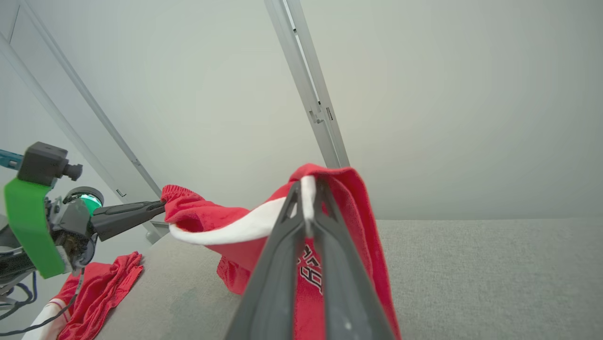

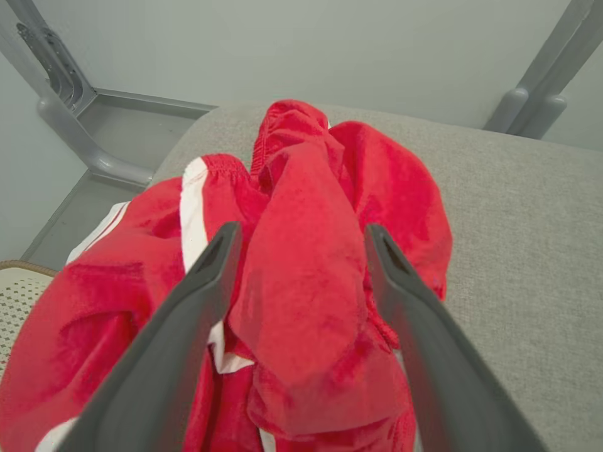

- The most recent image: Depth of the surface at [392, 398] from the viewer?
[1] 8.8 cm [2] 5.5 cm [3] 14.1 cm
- 3
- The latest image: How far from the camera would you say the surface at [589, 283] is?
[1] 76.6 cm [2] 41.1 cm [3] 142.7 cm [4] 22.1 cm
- 4
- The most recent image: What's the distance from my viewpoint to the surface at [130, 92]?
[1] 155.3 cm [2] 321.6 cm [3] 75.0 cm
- 3
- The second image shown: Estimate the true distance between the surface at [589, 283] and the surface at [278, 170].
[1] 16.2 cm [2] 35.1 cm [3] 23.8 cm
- 3
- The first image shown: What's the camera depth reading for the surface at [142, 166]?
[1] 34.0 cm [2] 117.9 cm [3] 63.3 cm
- 2
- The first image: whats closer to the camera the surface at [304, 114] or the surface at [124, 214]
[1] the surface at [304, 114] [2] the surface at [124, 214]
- 2
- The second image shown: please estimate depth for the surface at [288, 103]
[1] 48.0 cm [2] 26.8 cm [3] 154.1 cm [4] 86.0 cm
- 2
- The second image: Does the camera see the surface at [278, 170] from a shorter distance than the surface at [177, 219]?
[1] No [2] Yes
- 2
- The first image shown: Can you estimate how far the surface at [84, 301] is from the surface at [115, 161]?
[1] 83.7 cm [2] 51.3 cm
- 1
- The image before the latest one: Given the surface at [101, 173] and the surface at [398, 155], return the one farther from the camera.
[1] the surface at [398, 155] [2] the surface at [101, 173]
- 2
